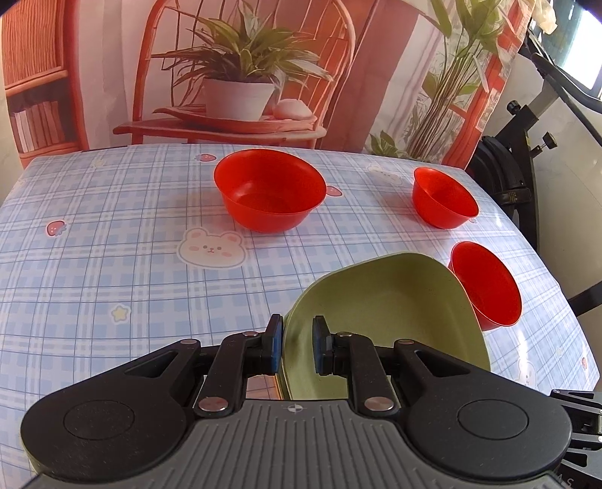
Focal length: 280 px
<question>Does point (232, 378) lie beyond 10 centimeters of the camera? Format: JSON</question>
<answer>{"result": false}</answer>
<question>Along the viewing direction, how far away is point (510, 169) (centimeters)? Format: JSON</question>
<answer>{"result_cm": 63.3}</answer>
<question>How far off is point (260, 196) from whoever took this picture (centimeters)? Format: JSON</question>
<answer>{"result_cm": 30.3}</answer>
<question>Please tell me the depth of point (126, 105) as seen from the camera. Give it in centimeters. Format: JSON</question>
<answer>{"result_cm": 39.0}</answer>
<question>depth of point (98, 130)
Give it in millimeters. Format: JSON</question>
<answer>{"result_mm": 396}</answer>
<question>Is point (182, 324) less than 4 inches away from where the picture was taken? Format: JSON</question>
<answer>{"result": false}</answer>
